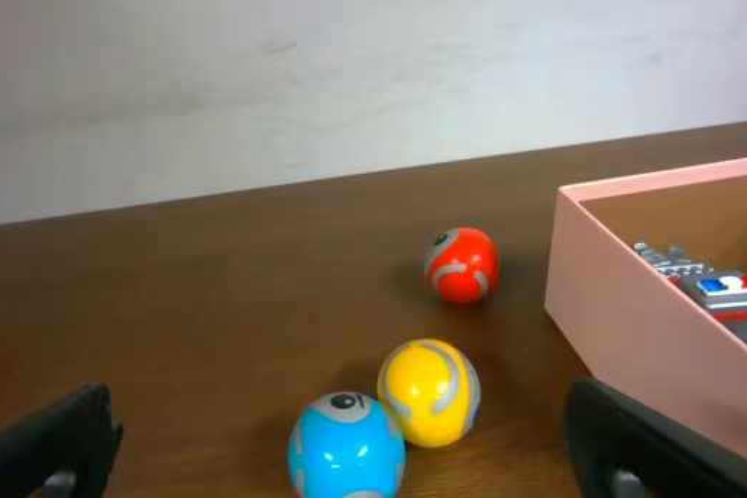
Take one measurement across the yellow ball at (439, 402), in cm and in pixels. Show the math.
True size ~ 5.6 cm
Edges: (402, 347), (461, 436)
Apparent size = sqrt((461 - 402)**2 + (436 - 347)**2) = 107 px
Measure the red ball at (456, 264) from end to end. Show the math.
True size ~ 5.5 cm
Edges: (424, 264), (498, 264)
Apparent size = 498 - 424 = 74 px
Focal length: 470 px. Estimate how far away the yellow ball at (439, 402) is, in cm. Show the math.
Distance from the camera = focal length * true size / apparent size = 470 * 5.6 / 107 = 24.6 cm
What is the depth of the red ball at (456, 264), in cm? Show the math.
Distance from the camera = focal length * true size / apparent size = 470 * 5.5 / 74 = 34.9 cm
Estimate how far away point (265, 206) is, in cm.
57.8
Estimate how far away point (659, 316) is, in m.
0.23
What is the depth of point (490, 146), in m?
0.62
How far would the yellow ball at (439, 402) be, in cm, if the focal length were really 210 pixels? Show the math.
Distance from the camera = focal length * true size / apparent size = 210 * 5.6 / 107 = 11.0 cm
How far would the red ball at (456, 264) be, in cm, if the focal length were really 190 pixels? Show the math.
Distance from the camera = focal length * true size / apparent size = 190 * 5.5 / 74 = 14.1 cm
